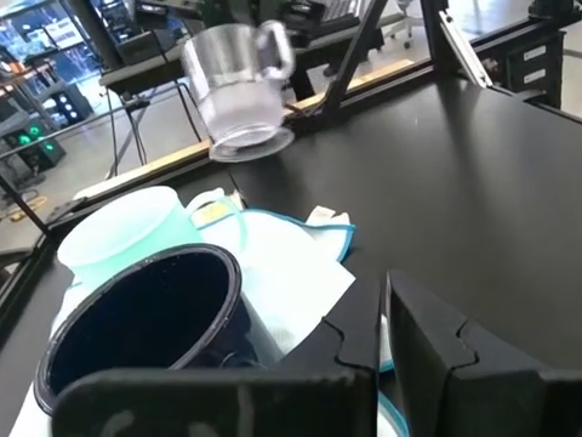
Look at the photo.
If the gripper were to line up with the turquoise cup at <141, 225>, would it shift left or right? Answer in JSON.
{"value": "left"}
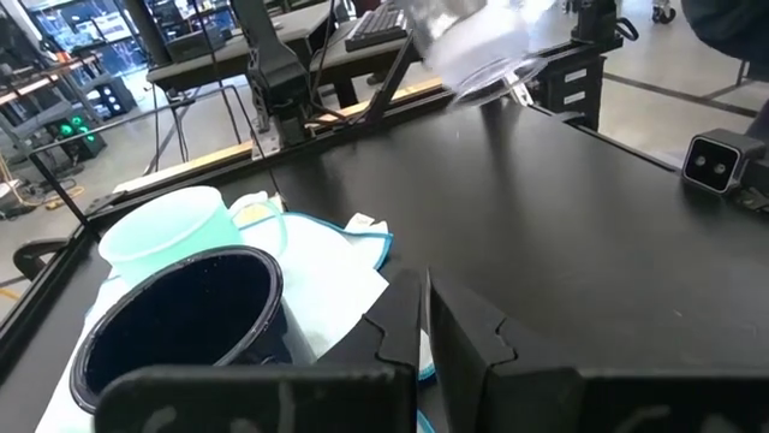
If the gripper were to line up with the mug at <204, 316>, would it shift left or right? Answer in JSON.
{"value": "left"}
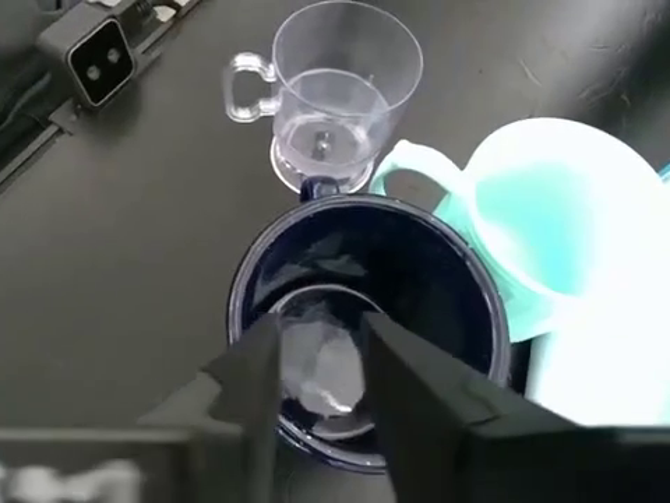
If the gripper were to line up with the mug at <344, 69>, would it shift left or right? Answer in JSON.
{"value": "right"}
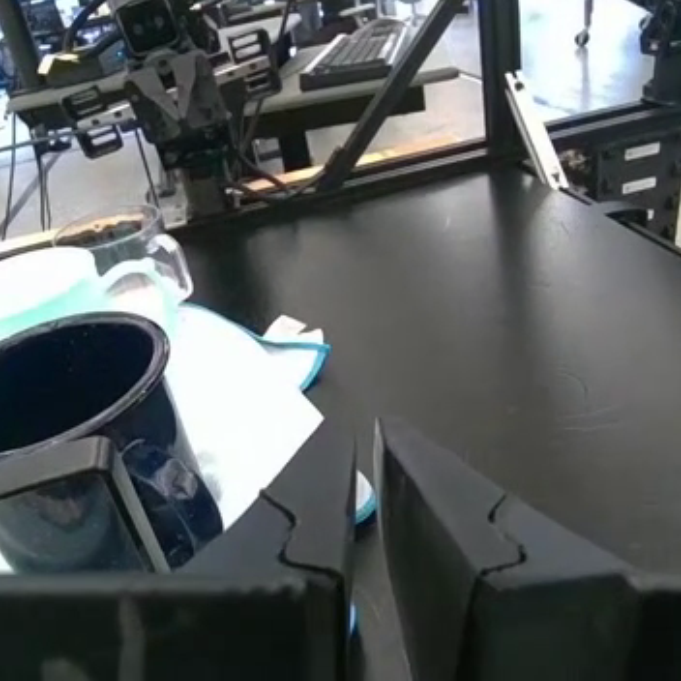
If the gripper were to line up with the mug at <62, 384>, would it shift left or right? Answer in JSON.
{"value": "left"}
